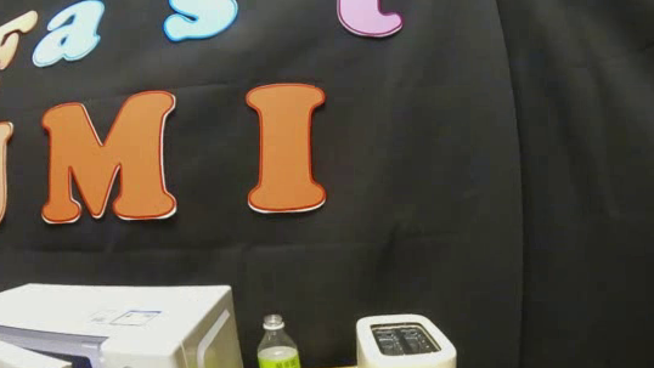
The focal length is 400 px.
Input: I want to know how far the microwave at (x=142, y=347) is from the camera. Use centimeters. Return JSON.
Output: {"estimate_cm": 29.8}
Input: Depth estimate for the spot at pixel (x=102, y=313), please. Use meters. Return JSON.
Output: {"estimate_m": 0.399}
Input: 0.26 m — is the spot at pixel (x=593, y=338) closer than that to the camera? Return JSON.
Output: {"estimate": false}
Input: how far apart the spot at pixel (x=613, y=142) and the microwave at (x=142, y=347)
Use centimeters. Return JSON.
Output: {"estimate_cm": 84.9}
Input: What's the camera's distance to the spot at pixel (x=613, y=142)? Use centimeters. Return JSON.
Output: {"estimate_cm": 61.9}
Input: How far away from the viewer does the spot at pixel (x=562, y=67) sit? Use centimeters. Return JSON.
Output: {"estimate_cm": 75.8}
